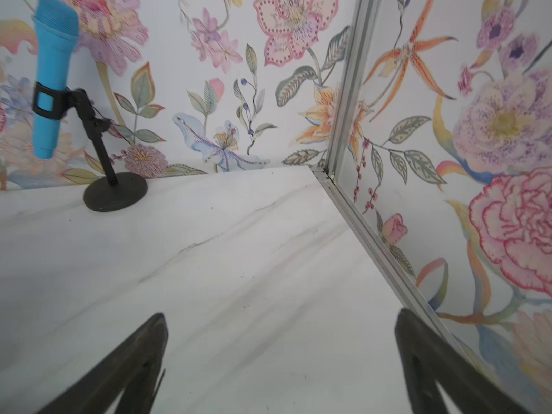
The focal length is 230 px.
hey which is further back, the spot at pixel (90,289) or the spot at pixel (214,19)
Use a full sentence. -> Comparing the spot at pixel (214,19) and the spot at pixel (90,289), the more distant object is the spot at pixel (214,19).
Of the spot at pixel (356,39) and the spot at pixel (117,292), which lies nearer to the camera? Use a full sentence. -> When the spot at pixel (356,39) and the spot at pixel (117,292) are compared by distance to the camera, the closer is the spot at pixel (117,292).
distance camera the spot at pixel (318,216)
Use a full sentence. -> In camera coordinates, the spot at pixel (318,216) has a depth of 0.465 m.
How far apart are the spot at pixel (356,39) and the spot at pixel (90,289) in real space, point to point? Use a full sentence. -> Going straight from the spot at pixel (356,39) to the spot at pixel (90,289) covers 0.622 m.
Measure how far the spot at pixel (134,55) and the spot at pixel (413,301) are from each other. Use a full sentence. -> Measured in 3D, the distance from the spot at pixel (134,55) to the spot at pixel (413,301) is 0.620 m.
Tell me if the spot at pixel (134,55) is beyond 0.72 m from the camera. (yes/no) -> No
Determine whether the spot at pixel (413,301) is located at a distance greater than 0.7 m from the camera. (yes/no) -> No
